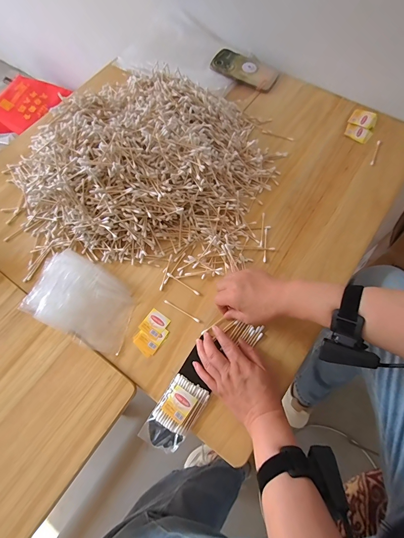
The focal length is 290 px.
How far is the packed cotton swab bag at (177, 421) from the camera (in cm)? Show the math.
Endpoints: (194, 383), (154, 447)
Real size ≈ 11.6 cm
Size in the image = √((194 − 154)² + (447 − 383)²) = 75 px
Depth = focal length × real size / size in the image = 290 × 11.6 / 75 = 44.9 cm
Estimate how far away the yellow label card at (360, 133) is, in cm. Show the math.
Endpoints: (345, 129), (369, 138)
Real size ≈ 5.7 cm
Size in the image = √((369 − 345)² + (138 − 129)²) = 26 px
Depth = focal length × real size / size in the image = 290 × 5.7 / 26 = 63.6 cm
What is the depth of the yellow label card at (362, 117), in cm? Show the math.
Endpoints: (350, 114), (376, 122)
Real size ≈ 5.9 cm
Size in the image = √((376 − 350)² + (122 − 114)²) = 27 px
Depth = focal length × real size / size in the image = 290 × 5.9 / 27 = 63.4 cm
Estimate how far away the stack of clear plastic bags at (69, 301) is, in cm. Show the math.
Endpoints: (27, 294), (123, 343)
Real size ≈ 19.0 cm
Size in the image = √((123 − 27)² + (343 − 294)²) = 108 px
Depth = focal length × real size / size in the image = 290 × 19.0 / 108 = 51.0 cm
